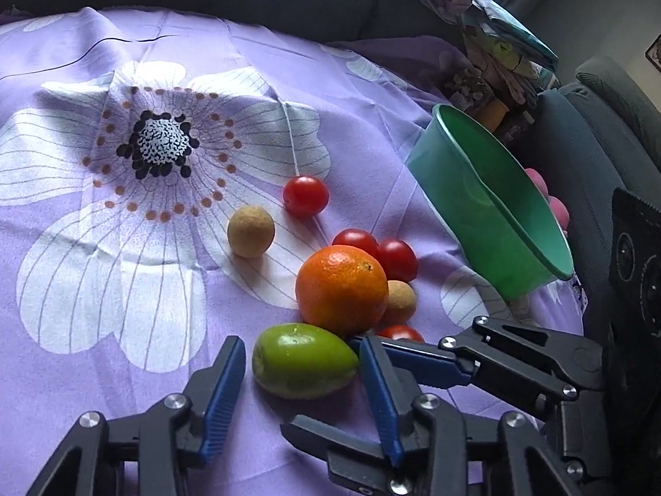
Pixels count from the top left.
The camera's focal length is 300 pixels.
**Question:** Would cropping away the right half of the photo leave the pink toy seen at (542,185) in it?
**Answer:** no

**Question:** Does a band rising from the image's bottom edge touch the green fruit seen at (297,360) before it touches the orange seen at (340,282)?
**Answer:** yes

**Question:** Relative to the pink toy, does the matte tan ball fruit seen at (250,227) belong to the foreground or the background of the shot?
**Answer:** the foreground

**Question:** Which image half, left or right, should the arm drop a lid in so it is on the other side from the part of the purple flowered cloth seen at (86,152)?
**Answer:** right

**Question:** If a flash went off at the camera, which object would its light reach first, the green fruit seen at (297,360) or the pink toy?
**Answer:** the green fruit

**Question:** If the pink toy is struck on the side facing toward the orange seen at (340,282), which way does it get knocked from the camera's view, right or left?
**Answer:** right

